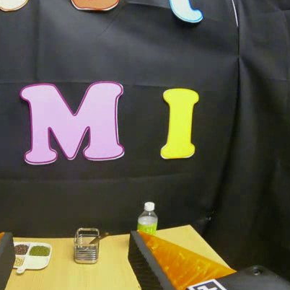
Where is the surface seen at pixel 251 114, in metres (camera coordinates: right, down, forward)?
(0.513, -0.155, 1.032)

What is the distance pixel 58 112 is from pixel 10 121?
6.85 inches

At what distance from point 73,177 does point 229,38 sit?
103.0 centimetres

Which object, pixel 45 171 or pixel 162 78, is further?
pixel 162 78

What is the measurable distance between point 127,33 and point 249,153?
783 mm

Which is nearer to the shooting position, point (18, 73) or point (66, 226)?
point (18, 73)

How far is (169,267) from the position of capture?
105 millimetres

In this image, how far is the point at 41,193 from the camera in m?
0.784

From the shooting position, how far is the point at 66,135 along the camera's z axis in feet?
2.581

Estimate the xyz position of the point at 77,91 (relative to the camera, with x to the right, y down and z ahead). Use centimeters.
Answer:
(-22.9, -21.5, 78.4)

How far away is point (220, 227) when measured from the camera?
1.084 meters

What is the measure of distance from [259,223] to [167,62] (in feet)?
2.980

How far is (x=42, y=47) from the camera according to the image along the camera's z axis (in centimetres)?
72.0

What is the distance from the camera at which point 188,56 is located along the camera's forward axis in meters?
0.935

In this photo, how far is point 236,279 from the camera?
8.0cm

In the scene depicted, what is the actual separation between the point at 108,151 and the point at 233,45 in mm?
856

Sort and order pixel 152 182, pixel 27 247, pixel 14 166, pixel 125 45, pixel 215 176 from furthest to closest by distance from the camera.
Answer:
pixel 215 176
pixel 152 182
pixel 125 45
pixel 14 166
pixel 27 247

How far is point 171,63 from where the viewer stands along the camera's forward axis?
0.906m

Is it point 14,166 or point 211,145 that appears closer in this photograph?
point 14,166

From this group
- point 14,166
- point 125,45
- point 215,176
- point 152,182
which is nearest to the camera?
point 14,166

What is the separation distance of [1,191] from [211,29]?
3.964ft

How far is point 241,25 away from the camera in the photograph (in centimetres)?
102.3

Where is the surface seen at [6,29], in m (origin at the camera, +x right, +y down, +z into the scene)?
(-0.476, -0.499, 0.663)
